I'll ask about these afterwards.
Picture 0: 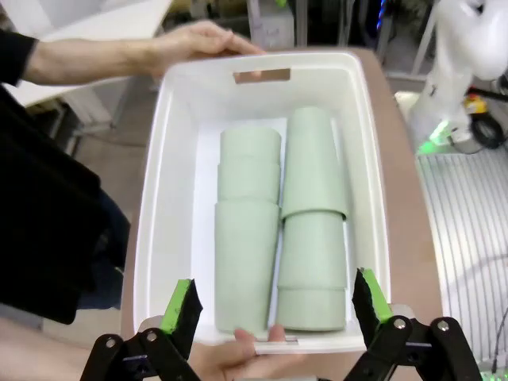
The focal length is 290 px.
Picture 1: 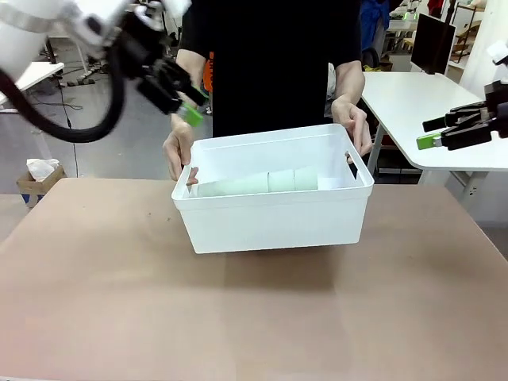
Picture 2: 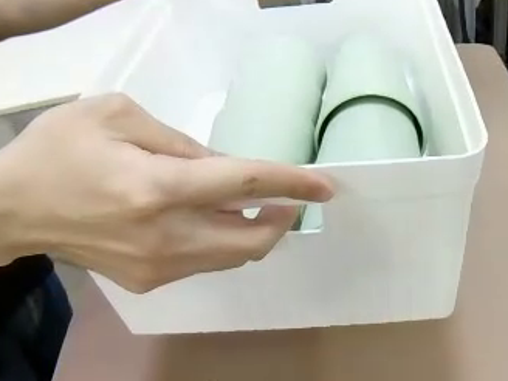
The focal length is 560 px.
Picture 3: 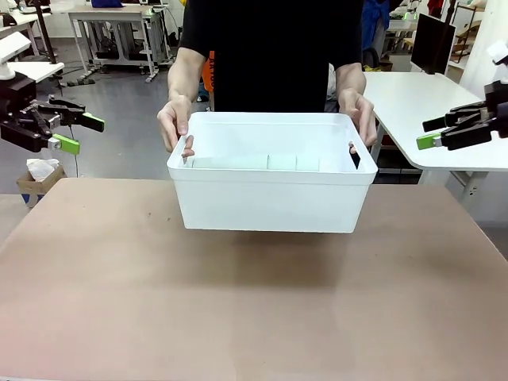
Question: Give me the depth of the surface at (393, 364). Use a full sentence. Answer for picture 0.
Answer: The distance from the camera to the surface at (393, 364) is 74 mm.

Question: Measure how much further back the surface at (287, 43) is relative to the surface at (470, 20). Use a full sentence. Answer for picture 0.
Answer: The camera's distance to the surface at (287, 43) is greater than its distance to the surface at (470, 20) by 1371 mm.

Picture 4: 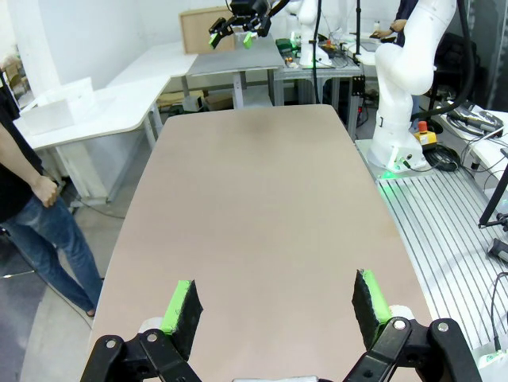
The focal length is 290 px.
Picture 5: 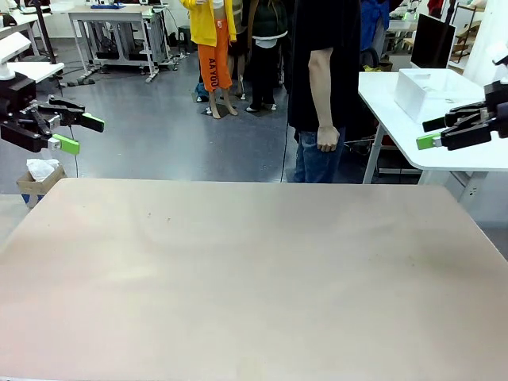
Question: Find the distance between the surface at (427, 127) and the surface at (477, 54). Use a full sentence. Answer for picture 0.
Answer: The surface at (427, 127) and the surface at (477, 54) sit about 300 mm from each other.

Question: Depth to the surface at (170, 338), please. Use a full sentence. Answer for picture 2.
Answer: The camera is separated from the surface at (170, 338) by 564 mm.

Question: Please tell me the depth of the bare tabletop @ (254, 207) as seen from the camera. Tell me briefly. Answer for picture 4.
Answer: The bare tabletop @ (254, 207) sits 637 mm from the camera.

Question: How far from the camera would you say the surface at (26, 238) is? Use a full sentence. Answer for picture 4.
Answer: The distance from the camera to the surface at (26, 238) is 967 mm.

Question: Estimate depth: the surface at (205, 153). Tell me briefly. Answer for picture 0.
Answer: The surface at (205, 153) is at a depth of 422 mm.

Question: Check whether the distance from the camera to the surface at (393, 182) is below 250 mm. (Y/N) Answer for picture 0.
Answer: N

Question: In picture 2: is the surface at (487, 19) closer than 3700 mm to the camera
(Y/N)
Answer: Y

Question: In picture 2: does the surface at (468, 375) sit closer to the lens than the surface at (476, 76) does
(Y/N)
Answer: Y

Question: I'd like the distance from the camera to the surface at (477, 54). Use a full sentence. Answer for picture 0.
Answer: The distance between the lens and the surface at (477, 54) is 434 mm.

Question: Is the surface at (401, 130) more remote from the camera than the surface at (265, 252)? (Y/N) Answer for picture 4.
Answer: Y

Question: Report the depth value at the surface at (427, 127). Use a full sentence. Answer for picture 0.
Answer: The distance from the camera to the surface at (427, 127) is 713 mm.

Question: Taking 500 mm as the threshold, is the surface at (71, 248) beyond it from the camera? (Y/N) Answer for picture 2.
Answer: N

